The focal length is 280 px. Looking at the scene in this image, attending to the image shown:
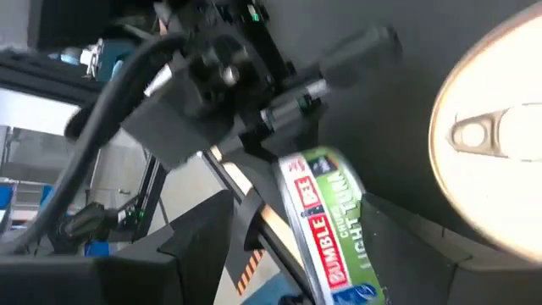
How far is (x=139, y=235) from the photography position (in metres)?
0.513

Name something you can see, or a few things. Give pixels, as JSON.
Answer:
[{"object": "green-and-white tuna tin", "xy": [326, 224]}]

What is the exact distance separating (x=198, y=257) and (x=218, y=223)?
0.016 meters

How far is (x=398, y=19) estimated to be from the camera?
0.583ft

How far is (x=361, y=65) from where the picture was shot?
127mm

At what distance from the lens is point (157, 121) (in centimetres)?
11.1

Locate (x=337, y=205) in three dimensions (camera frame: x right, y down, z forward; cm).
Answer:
(2.7, 2.2, 11.4)

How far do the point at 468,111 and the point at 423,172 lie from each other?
0.055m

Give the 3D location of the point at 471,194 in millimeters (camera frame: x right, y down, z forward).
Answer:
(70, 14, 95)

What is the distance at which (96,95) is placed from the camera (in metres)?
0.382

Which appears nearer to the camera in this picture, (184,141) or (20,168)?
(184,141)

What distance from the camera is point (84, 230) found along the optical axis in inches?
18.21

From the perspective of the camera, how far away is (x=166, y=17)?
0.442 feet

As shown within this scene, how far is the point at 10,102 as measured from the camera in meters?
3.503

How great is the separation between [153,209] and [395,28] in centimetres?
48.9

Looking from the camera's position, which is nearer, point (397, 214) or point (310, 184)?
point (397, 214)

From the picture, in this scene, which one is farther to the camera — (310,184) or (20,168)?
(20,168)
